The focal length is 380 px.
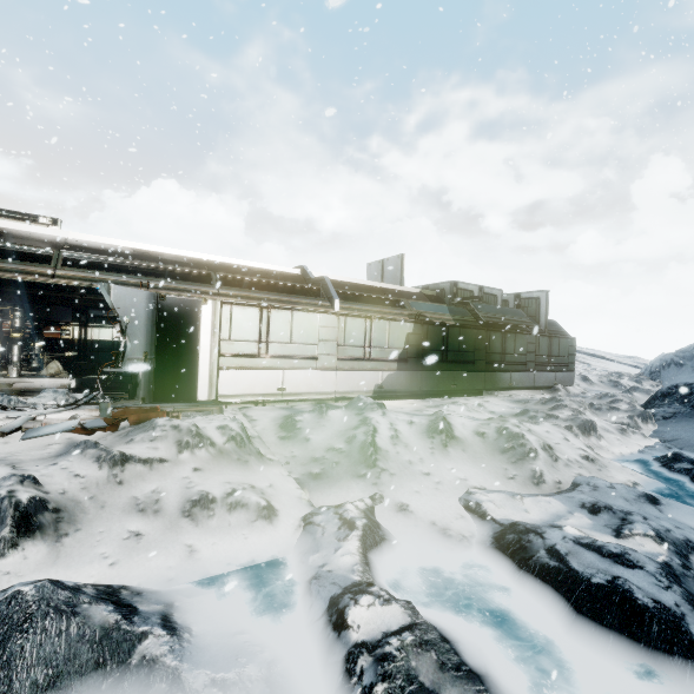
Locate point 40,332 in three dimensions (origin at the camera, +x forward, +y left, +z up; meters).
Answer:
(13.65, 10.89, 0.51)

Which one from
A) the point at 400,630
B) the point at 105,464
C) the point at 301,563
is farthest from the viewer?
the point at 105,464

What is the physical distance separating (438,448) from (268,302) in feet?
20.7

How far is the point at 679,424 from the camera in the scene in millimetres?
13819

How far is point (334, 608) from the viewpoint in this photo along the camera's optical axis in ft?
12.6

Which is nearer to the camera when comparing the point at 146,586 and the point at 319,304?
the point at 146,586

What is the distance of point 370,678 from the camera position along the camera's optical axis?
3.02m

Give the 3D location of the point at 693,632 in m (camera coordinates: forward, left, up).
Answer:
(3.59, -3.35, -2.76)

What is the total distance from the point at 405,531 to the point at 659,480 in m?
7.79

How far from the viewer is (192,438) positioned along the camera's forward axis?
6.61 meters

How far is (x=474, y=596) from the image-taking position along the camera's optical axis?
4635mm

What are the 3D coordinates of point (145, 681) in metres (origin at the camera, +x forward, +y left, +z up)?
(3.11, 1.63, -2.72)

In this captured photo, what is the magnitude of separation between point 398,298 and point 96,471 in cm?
1143

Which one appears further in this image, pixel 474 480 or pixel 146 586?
pixel 474 480

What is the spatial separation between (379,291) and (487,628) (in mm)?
13040

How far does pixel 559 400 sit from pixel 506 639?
11.4 metres

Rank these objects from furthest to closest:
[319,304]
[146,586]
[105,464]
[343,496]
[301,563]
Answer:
[319,304]
[343,496]
[105,464]
[301,563]
[146,586]

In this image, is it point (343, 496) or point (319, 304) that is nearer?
point (343, 496)

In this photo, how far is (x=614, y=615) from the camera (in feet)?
12.6

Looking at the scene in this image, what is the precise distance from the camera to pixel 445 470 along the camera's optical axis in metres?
7.67

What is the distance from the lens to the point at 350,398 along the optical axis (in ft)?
40.5

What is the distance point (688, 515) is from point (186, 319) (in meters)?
11.4

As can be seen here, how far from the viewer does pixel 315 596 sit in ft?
13.6
